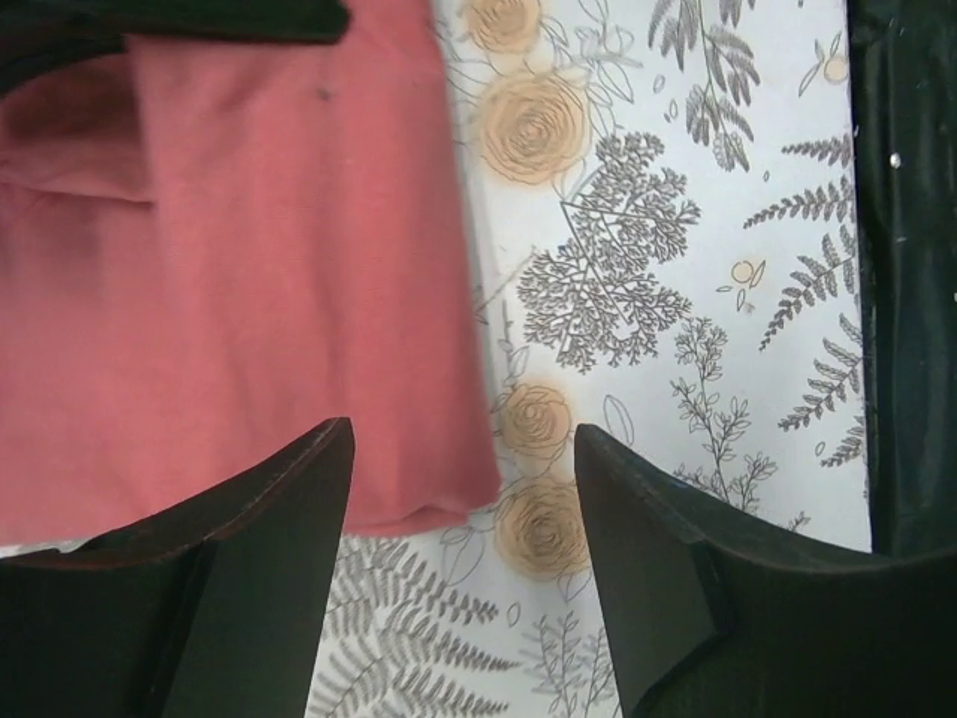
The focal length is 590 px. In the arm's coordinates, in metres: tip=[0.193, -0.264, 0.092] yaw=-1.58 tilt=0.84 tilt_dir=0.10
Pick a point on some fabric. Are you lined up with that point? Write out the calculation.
Fabric: at (234, 262)
Going straight down, the gripper lands at: (481, 412)
Offset right in the image ≈ -0.081 m
Offset up in the image ≈ 0.049 m
Image right, in the arm's axes = (cos(yaw), sin(yaw)) = (cos(-1.58), sin(-1.58)) = (-0.009, -1.000)
Image up, in the arm's axes = (-sin(yaw), cos(yaw)) = (1.000, -0.009)
Move = offset right × image right + offset up × image up = -0.081 × (-0.009, -1.000) + 0.049 × (1.000, -0.009) = (0.050, 0.081) m
Goal = tip + move = (0.193, -0.264) + (0.050, 0.081) = (0.243, -0.183) m
Distance to move = √(0.050² + 0.081²) = 0.095 m
Lined up (within 0.02 m)? 0.095 ≥ 0.02, so no
